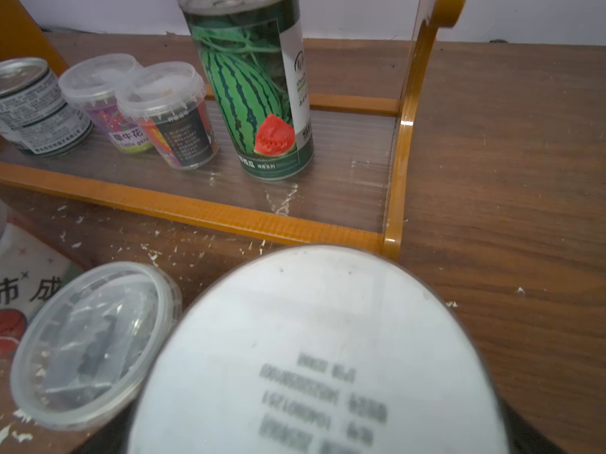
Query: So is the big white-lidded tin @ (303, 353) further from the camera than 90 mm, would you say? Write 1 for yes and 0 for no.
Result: 0
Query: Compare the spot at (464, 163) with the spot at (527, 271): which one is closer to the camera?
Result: spot at (527, 271)
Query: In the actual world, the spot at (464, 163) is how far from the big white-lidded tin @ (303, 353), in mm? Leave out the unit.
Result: 255
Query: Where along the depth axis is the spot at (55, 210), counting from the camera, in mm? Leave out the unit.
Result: 265
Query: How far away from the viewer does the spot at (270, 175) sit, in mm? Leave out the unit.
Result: 231
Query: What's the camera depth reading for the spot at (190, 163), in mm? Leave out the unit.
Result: 252
